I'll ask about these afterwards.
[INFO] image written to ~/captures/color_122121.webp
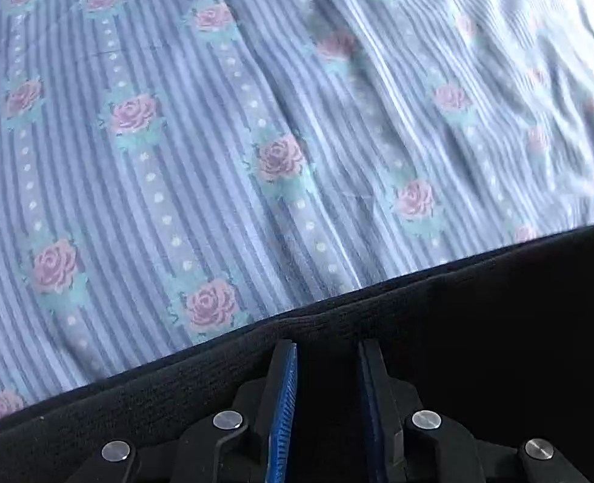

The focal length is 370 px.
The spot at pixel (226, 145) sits 0.166 m from the camera.
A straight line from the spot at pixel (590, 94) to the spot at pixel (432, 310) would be 0.294 m long.
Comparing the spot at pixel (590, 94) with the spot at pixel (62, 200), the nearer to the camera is the spot at pixel (62, 200).
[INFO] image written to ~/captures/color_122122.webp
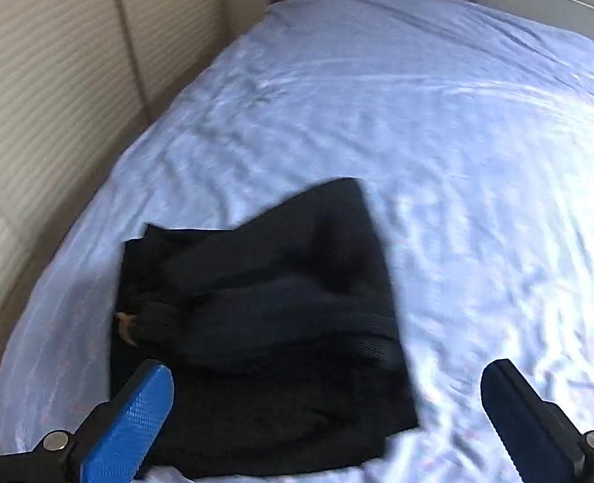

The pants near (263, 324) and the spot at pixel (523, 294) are 0.384 m apart.
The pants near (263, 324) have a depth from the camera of 0.298 m.
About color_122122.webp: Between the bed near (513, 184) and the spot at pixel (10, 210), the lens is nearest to the bed near (513, 184).
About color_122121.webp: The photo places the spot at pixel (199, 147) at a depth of 0.163 m.
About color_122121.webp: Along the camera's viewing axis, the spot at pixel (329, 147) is 0.176 m out.
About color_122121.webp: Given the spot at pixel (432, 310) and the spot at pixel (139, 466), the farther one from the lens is the spot at pixel (432, 310).
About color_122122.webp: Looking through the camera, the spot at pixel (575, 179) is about 0.607 m away.
